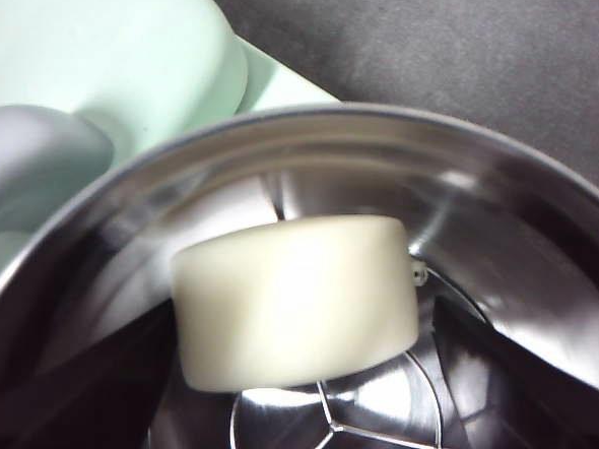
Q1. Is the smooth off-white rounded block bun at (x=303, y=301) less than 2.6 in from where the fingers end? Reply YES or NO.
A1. YES

